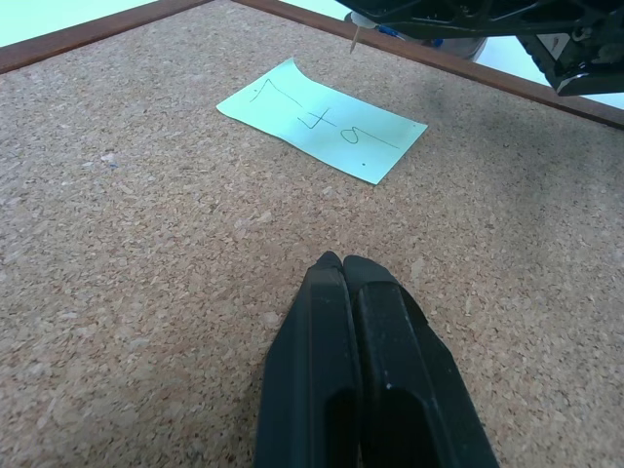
- For pixel (61,23) and the green note seen at (323,121), which is farther from the camera?
- pixel (61,23)
- Along the viewing direction, how far away is pixel (580,69)? (Unit: cm)
- 11.0 cm
- 16 cm — is pixel (199,284) closer than that to the camera?
- yes
- Work out how far pixel (271,180) is from the camera's viewpoint. (Unit: cm)
- 13.4 cm
- Please tell me whether pixel (507,67) or pixel (104,185) is farther from the camera.
- pixel (507,67)
- Find the distance between pixel (293,219) and the camera. (Unit: cm)
- 12.2 cm
- Please give distance of pixel (580,69) from the green note seen at (323,121). (Unit: cm)
- 9.0 cm
